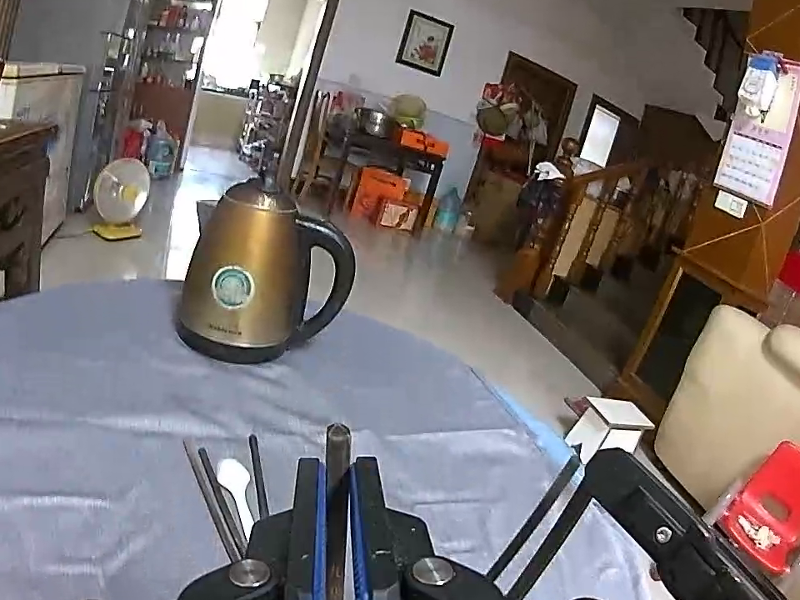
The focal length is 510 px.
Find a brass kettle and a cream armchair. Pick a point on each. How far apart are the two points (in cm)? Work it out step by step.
Brass kettle: pixel (248, 275), depth ~ 59.6 cm
Cream armchair: pixel (753, 387), depth ~ 135.6 cm
Gap in the image plane ~ 162.9 cm
Depth gap = 135.6 - 59.6 = 76.0 cm
Distance = sqrt(gap in the image plane**2 + depth gap**2) = sqrt(162.9**2 + 76.0**2) = 179.8 cm
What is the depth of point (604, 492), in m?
0.148
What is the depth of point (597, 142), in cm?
511.1
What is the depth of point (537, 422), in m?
0.707
